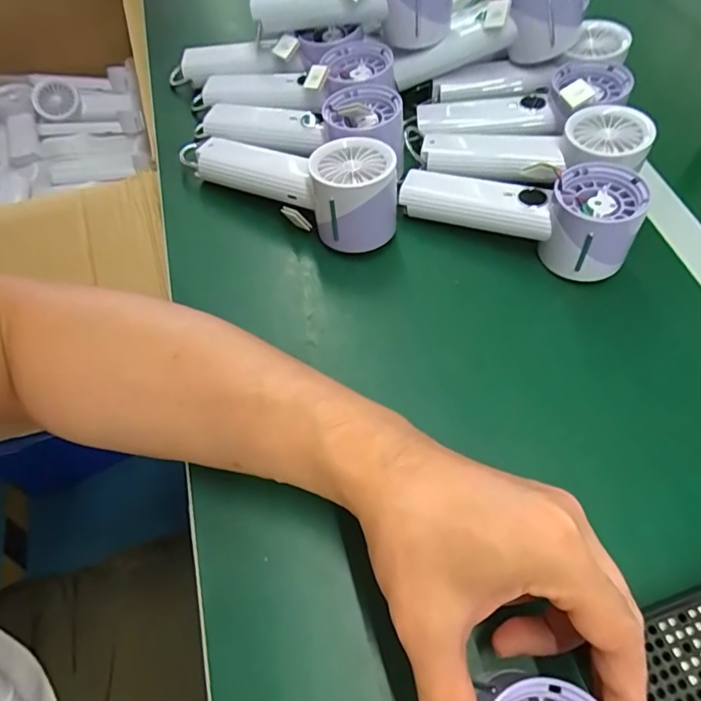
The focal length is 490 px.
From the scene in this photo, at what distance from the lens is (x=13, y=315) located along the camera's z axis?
0.908ft

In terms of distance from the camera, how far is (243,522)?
276 mm

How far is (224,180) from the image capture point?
407 mm

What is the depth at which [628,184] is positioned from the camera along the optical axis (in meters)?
0.349

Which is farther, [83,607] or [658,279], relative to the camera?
[83,607]

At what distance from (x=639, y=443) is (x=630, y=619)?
166 millimetres

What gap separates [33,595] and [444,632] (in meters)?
0.407

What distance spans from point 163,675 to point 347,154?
0.441 metres

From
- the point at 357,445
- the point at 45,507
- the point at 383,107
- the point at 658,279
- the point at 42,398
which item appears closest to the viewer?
the point at 357,445

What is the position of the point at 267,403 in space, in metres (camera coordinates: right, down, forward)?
(-0.041, 0.026, 0.239)

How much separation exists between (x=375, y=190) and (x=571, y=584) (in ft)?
0.847

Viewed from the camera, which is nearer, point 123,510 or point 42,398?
point 42,398

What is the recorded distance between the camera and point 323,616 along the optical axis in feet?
0.858

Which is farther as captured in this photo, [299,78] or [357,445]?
[299,78]

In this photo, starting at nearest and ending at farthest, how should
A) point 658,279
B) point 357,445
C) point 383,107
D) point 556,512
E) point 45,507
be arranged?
point 556,512 < point 357,445 < point 658,279 < point 383,107 < point 45,507

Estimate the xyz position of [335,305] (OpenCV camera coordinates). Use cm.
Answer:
(-1.1, -3.4, 36.6)

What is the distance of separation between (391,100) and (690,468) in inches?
13.37

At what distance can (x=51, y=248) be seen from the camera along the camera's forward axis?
0.439m

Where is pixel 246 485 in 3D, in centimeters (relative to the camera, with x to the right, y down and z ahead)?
(-6.0, 7.7, 28.0)

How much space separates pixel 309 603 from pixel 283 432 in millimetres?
103

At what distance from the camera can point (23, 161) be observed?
2.231 ft

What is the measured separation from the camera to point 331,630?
25.9cm

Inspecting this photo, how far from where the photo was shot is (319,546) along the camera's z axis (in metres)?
0.276
